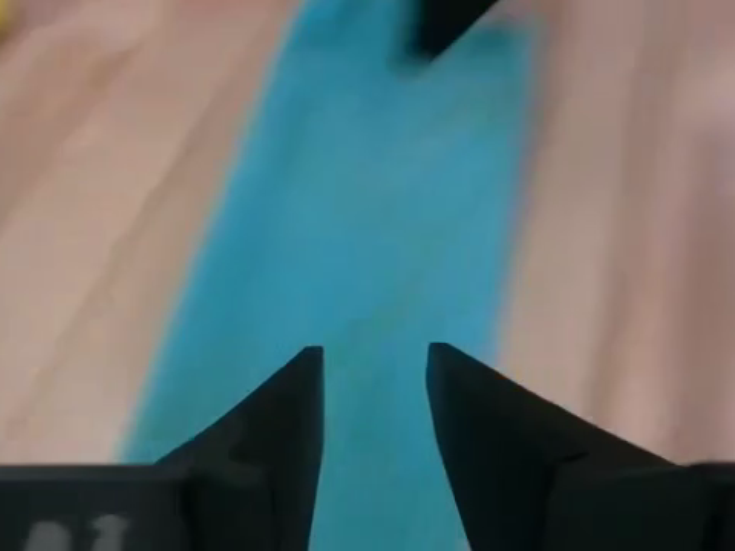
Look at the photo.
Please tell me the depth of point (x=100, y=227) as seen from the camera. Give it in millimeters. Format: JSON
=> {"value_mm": 171}
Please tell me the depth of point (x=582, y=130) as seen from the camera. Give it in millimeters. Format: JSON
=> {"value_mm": 213}
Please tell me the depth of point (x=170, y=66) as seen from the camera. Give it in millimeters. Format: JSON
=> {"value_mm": 205}
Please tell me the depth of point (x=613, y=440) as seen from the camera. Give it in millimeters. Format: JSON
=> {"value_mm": 66}
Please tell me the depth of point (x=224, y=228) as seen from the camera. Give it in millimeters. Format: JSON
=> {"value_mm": 176}
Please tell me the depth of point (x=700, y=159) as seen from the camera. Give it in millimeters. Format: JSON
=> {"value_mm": 213}
